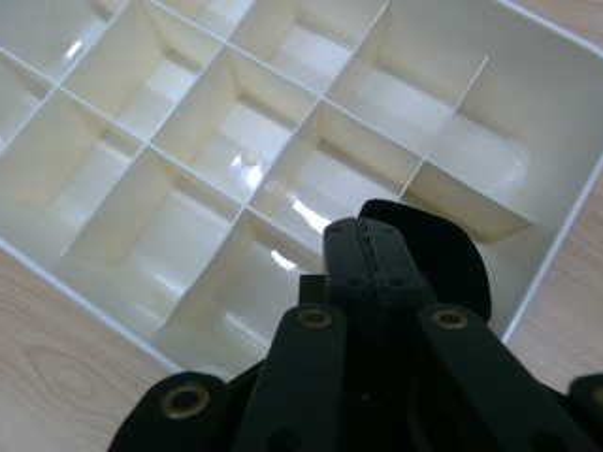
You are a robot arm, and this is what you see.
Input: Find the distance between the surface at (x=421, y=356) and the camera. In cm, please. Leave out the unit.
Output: 6.9
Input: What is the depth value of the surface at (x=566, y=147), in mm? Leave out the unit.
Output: 192
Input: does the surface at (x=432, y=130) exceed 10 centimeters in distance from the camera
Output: Yes
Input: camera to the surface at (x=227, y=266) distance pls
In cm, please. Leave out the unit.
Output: 21.2
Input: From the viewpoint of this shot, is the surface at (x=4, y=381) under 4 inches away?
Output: No
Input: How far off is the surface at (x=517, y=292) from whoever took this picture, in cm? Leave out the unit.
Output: 15.3
